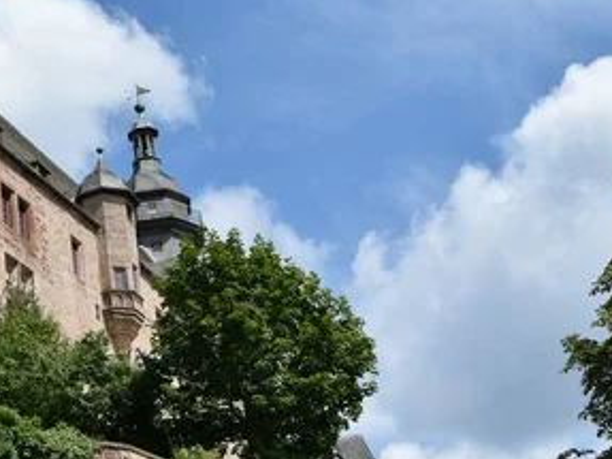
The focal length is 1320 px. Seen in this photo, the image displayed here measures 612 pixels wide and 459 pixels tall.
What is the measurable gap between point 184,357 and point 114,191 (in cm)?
1932

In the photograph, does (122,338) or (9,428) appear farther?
(122,338)

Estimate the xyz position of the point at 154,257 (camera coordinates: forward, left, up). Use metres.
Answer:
(60.52, 6.95, -1.28)

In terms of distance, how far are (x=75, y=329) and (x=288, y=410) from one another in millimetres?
15820

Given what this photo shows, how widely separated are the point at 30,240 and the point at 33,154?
6.92 metres

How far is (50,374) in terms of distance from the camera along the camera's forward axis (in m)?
24.7

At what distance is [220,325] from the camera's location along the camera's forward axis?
29661mm

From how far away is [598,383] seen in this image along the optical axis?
94.5 feet

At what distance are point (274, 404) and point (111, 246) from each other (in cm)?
1933

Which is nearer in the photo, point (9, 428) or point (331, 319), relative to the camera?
point (9, 428)

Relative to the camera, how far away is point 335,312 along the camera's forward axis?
102 ft

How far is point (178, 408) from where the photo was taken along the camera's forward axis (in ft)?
95.1

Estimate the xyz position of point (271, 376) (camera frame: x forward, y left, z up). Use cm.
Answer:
(2905, 75, -320)

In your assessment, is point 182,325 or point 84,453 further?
point 182,325

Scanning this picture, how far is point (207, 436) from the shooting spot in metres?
28.9

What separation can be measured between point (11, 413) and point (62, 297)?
22472 millimetres

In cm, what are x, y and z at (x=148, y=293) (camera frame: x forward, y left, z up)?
(5057, 605, -246)

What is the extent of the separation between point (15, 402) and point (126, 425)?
445cm

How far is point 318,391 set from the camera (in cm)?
2908

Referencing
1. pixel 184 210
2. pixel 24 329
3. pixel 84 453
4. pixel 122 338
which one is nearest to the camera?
pixel 84 453

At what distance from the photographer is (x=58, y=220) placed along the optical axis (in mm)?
43880

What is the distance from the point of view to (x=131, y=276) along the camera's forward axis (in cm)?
4650

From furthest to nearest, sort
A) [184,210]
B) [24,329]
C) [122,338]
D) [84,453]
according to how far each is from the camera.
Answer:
[184,210] → [122,338] → [24,329] → [84,453]
